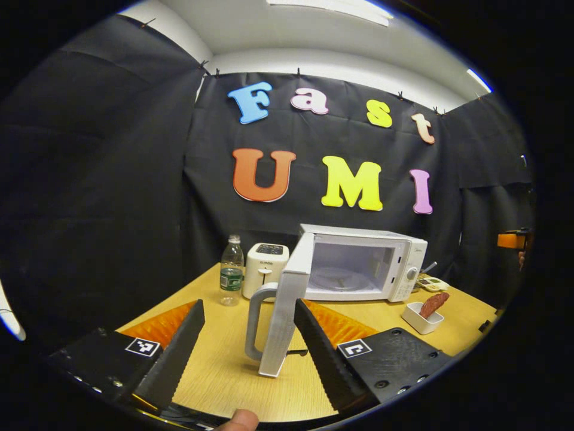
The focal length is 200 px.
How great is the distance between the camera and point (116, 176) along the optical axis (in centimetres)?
47.2

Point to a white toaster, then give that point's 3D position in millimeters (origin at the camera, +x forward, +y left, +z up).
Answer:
(264, 269), at (479, 56, -161)

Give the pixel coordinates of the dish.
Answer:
(420, 321)

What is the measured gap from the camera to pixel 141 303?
1.838 ft

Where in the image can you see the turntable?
(339,281)

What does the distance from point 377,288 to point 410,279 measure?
0.380ft

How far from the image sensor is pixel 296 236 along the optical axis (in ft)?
2.927

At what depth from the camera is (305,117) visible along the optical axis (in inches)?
36.01

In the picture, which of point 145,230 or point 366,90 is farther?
point 366,90

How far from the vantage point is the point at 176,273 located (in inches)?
29.62

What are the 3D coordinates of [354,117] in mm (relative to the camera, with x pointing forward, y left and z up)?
(930, -417, 640)

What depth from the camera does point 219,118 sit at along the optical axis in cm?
85.2

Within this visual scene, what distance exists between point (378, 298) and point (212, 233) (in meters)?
0.759

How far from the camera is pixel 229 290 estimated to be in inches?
16.78

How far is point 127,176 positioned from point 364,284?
3.120 feet

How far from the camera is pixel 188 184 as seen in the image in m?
0.793

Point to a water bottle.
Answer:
(232, 271)

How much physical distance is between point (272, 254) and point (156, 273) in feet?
1.855

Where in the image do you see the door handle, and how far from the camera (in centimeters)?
(254, 321), 21.2 centimeters

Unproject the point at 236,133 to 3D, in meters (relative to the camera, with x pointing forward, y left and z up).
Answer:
(0.879, 0.245, 0.486)

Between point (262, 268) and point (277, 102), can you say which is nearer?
point (262, 268)

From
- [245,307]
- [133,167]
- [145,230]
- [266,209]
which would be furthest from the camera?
[266,209]
